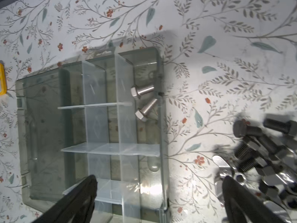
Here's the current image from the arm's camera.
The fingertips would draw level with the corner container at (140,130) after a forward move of 5.6 inches.
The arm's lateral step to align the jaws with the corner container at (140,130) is 1.4 inches to the left.
